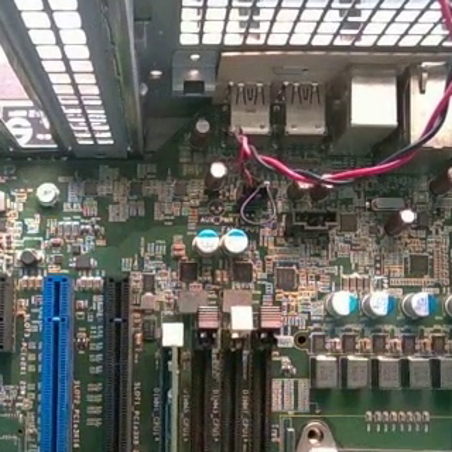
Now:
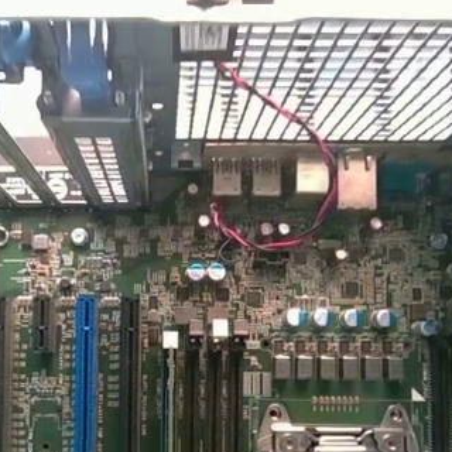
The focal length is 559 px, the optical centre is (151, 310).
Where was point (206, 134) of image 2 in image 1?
[224, 39]
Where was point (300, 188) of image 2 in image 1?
[355, 120]
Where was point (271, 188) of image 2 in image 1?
[313, 124]
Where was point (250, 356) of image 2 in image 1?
[281, 357]
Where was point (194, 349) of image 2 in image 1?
[204, 347]
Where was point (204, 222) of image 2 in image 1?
[218, 172]
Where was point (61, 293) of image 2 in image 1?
[23, 271]
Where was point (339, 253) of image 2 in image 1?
[405, 214]
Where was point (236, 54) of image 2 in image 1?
out of view
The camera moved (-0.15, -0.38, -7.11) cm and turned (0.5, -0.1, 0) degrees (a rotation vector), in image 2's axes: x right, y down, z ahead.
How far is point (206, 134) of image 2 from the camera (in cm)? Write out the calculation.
Same point in image 1: (224, 39)
Lens distortion: small
With the camera's turn undone = (224, 39) rotated by (-0.5, 0.1, 0) degrees = (225, 45)
Parallax in y = 45 − 134 = -89 px
Pixels from centre = 45 − 310 = -265 px
Depth = (focal length × move down − pixels from centre × move ahead) ÷ parallax = (559 × (-0.38) − (-265) × (-7.11)) ÷ (-89) = (-212.42 − 1884.15) ÷ (-89) = -2096.57 ÷ (-89) = 23.6 cm
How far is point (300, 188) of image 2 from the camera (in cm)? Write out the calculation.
Same point in image 1: (355, 120)
Lens distortion: small
With the camera's turn undone = (355, 120) rotated by (-0.5, 0.1, 0) degrees = (356, 125)
Parallax in y = 125 − 188 = -63 px
Pixels from centre = 125 − 310 = -185 px
Depth = (focal length × move down − pixels from centre × move ahead) ÷ parallax = (559 × (-0.38) − (-185) × (-7.11)) ÷ (-63) = (-212.42 − 1315.35) ÷ (-63) = -1527.77 ÷ (-63) = 24.3 cm
